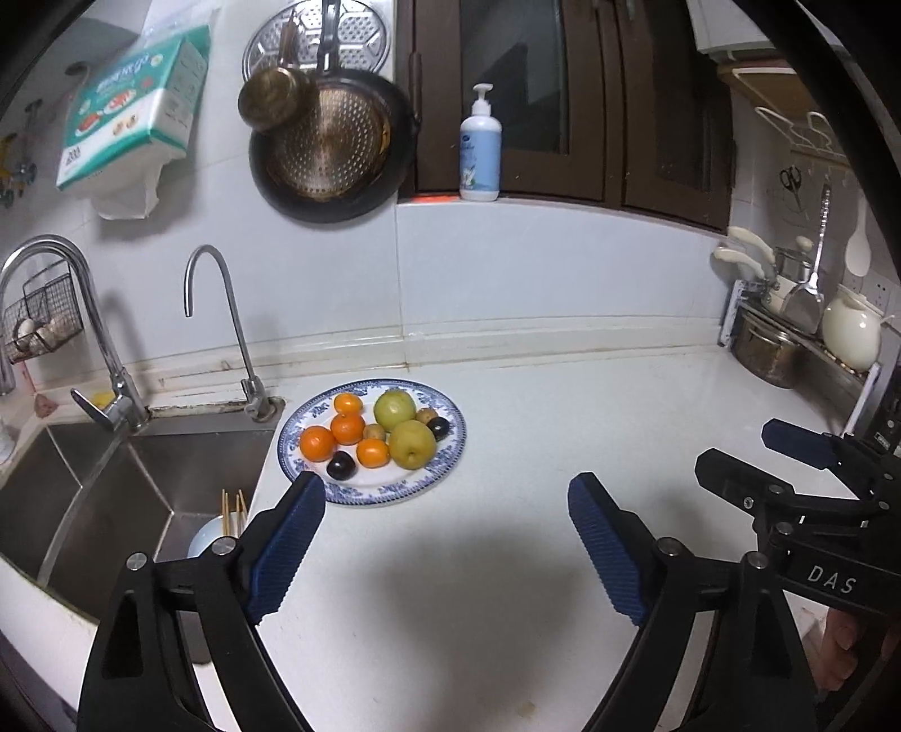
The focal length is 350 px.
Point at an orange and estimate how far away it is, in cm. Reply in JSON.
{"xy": [317, 443], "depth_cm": 34.5}
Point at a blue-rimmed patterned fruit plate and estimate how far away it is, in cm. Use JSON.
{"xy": [370, 486], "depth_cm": 32.3}
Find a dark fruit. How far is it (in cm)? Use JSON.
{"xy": [342, 466], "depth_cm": 32.8}
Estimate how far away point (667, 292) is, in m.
0.558
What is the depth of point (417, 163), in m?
0.454
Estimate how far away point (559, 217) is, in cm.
46.4
